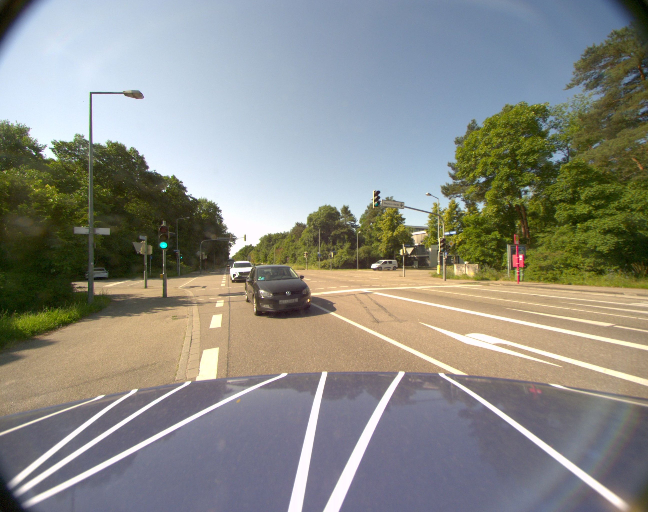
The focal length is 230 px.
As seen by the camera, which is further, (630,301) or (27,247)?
(630,301)

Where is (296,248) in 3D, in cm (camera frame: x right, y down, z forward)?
(-888, -293, 6934)

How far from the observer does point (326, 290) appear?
1233 centimetres

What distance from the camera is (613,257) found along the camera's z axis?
14473 mm

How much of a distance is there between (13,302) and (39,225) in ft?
10.1

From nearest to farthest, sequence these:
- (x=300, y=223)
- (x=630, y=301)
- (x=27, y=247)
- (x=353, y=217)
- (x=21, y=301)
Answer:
(x=21, y=301)
(x=27, y=247)
(x=630, y=301)
(x=353, y=217)
(x=300, y=223)

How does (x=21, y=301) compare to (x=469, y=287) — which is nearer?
(x=21, y=301)

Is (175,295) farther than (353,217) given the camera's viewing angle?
No

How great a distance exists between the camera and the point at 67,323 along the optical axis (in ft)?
21.1

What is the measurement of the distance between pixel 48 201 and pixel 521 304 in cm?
1843

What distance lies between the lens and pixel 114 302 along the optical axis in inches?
429

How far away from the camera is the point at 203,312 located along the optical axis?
25.9 ft

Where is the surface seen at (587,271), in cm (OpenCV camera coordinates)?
(1674, 83, 1456)

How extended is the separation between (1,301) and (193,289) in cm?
866

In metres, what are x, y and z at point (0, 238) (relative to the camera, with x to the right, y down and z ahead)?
(-10.11, -0.62, 7.09)

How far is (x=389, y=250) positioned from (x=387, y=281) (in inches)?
1205

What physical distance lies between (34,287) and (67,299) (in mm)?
881

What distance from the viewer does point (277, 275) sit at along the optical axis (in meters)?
7.66

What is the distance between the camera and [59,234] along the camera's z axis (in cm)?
837

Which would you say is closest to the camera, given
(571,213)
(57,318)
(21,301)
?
(57,318)

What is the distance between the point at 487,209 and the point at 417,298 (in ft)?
50.9

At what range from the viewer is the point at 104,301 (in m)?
9.91

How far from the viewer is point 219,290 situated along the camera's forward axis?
1389 centimetres
